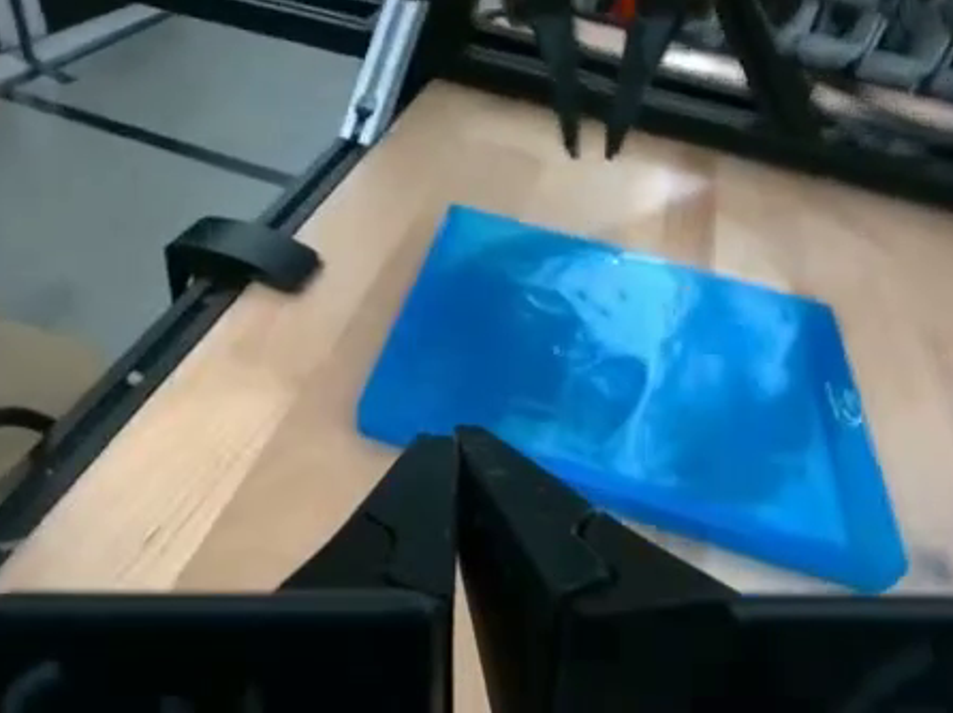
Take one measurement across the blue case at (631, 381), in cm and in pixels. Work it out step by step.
Actual size ≈ 17.1 cm
Edge pixels: (402, 310), (874, 457)
Size in the image = √((874 - 402)² + (457 - 310)²) = 494 px
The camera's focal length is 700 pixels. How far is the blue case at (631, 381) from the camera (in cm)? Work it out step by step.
Depth = focal length · actual size / size in the image = 700 · 17.1 / 494 = 24.2 cm
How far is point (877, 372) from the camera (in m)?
0.286
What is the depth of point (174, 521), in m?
0.203
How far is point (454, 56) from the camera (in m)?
0.451
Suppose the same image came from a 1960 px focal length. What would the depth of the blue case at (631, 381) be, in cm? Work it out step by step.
Depth = focal length · actual size / size in the image = 1960 · 17.1 / 494 = 67.8 cm
